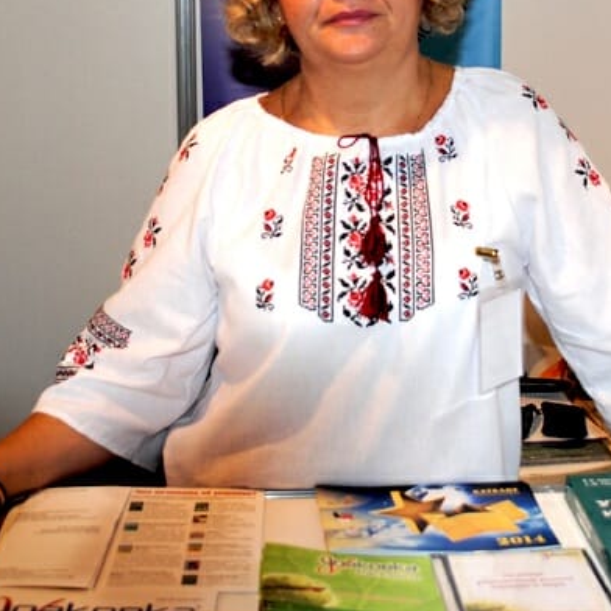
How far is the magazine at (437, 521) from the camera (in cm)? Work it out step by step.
Edge pixels: (322, 524), (545, 516)
Physical size ~ 23.2 cm
Size in pixels = sqrt((545 - 322)**2 + (524 - 516)**2) = 223 px
Focal length ~ 1320 px
Distance = focal length * physical size / size in pixels = 1320 * 23.2 / 223 = 137.3 cm
